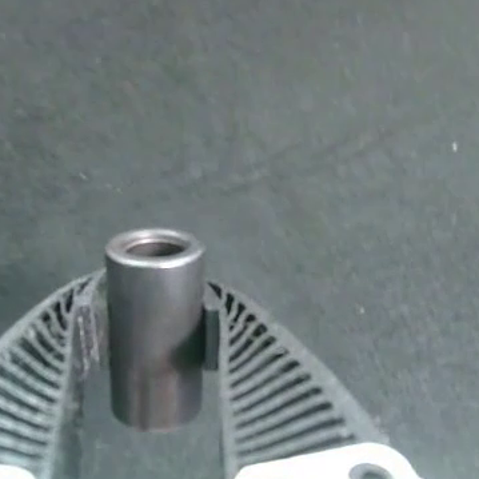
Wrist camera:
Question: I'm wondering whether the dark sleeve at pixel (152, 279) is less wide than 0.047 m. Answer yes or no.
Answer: yes

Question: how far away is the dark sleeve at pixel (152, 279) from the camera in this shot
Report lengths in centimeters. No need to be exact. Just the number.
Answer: 11

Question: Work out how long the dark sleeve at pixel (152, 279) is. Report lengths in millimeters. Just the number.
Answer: 41

